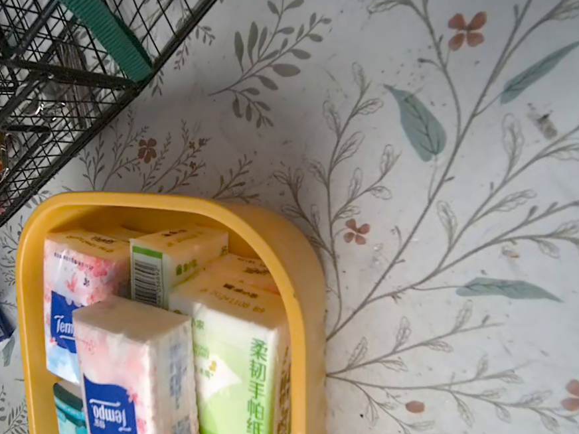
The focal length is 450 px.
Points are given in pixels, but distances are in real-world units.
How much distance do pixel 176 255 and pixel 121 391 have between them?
0.194ft

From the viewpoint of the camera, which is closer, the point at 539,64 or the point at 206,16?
the point at 539,64

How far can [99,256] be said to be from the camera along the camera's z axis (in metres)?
0.203

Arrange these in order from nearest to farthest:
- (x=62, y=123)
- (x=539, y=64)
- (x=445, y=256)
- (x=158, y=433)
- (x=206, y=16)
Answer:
(x=158, y=433)
(x=539, y=64)
(x=445, y=256)
(x=206, y=16)
(x=62, y=123)

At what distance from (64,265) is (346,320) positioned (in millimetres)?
145

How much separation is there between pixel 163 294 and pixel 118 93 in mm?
131

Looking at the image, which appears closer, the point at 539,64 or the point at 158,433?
the point at 158,433

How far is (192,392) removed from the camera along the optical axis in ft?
0.605

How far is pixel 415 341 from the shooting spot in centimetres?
22.1

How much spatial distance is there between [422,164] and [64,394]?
0.715 ft

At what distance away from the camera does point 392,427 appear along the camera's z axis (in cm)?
23.1

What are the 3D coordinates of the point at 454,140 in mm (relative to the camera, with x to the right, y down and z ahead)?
(66, -30, 204)

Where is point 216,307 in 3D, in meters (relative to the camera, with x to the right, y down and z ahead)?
(-0.031, 0.035, 0.181)

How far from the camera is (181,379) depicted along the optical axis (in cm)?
17.7

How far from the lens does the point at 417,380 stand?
0.731 ft

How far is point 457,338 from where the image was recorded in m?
0.214

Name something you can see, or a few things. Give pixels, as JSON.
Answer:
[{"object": "yellow storage box", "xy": [307, 317]}]

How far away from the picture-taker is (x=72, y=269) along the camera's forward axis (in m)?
0.209
